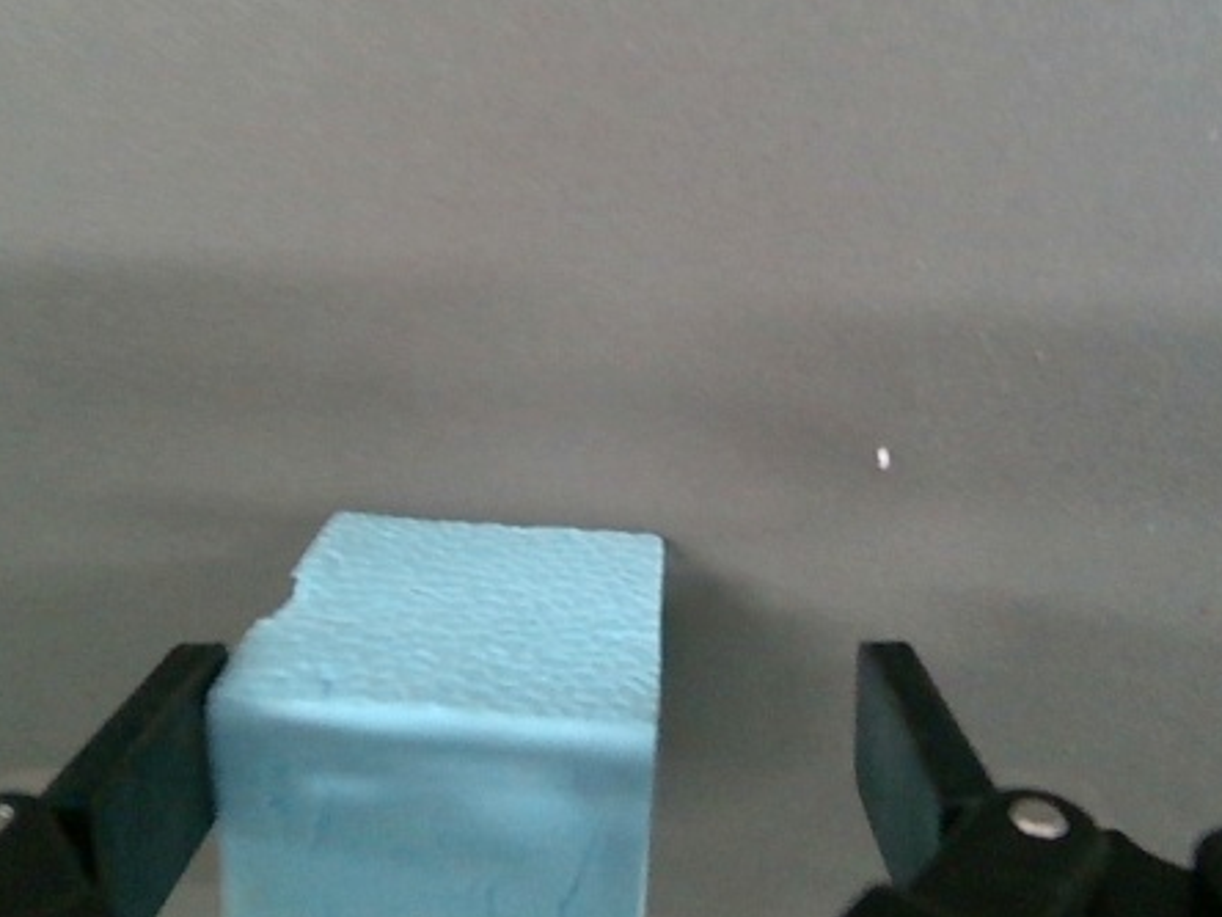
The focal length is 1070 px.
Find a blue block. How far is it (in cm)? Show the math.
Pixel: (436, 728)
Edge pixels: (210, 738), (656, 738)
Span in the image = 656 − 210 = 446 px
Real span ≈ 5.6 cm
Distance from the camera = focal length × real span ÷ span in the image = 1070 × 5.6 ÷ 446 = 13.4 cm
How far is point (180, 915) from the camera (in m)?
0.199
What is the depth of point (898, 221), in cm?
17.0
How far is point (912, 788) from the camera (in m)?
0.120
